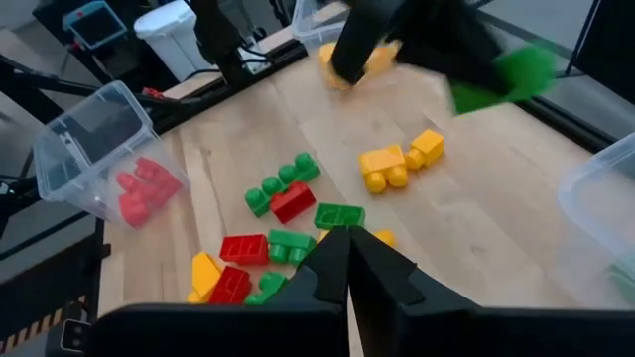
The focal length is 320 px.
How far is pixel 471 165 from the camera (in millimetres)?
449

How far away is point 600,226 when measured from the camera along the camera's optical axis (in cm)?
22.2

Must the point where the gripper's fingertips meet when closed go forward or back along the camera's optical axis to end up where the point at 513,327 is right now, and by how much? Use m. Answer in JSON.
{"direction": "back", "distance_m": 0.075}

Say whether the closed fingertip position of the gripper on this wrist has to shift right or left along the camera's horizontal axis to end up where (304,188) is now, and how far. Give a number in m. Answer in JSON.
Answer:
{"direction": "left", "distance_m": 0.033}

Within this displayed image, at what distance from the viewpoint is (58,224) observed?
6.787 ft

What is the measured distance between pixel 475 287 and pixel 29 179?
3.163 ft

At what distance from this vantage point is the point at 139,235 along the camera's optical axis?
0.565 m

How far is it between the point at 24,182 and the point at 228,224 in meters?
0.597

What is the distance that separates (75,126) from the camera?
0.630m

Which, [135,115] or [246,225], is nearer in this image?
[246,225]

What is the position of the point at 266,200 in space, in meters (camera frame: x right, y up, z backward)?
(-0.082, -0.031, -0.498)

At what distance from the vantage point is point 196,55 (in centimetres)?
216.4

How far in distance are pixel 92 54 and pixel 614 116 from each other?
3.185 meters

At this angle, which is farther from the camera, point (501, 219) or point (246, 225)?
point (246, 225)

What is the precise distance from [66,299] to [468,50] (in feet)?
6.961

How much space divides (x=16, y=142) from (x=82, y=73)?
0.867 metres

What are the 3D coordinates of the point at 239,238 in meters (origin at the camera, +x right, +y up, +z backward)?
(-0.111, -0.081, -0.448)

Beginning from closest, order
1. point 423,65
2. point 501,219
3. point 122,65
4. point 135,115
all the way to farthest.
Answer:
point 423,65 → point 501,219 → point 135,115 → point 122,65

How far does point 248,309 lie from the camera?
0.034m

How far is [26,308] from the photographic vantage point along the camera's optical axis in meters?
1.681

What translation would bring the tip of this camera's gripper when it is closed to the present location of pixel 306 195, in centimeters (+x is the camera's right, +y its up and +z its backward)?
(-3.0, -0.4, -36.8)

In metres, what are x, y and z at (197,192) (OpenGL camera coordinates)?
(-0.222, -0.022, -0.586)

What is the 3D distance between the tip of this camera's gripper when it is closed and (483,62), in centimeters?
15.4

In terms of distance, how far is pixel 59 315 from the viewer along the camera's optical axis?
1.586 metres

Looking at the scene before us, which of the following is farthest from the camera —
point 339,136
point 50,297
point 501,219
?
point 50,297

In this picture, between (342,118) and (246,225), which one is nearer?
(246,225)

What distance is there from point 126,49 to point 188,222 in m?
2.546
